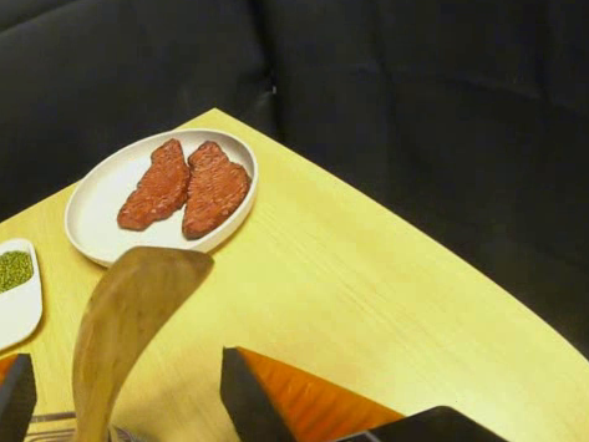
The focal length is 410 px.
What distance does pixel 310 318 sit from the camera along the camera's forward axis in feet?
0.933

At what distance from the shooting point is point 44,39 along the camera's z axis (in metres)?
0.422

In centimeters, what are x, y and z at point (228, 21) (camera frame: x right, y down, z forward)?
(-9.0, -40.7, 64.2)

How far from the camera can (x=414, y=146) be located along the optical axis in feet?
2.592

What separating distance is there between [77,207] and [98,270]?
0.093 meters

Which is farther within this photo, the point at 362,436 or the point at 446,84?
the point at 446,84

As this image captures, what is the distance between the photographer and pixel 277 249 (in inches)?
13.24

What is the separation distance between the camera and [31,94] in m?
0.446

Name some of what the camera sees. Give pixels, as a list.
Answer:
- wooden spoon [123,321]

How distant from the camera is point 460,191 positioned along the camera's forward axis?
81.5 cm

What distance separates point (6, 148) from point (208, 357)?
1.511ft

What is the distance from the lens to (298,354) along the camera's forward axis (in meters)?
0.263

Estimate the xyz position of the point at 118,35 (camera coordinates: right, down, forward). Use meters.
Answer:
(-0.246, -0.326, 0.505)

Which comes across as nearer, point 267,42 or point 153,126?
point 153,126

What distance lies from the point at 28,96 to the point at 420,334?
1.884 feet

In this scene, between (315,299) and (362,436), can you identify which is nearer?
(362,436)

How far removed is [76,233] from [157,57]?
0.394m

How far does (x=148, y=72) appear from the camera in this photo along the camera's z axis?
573mm
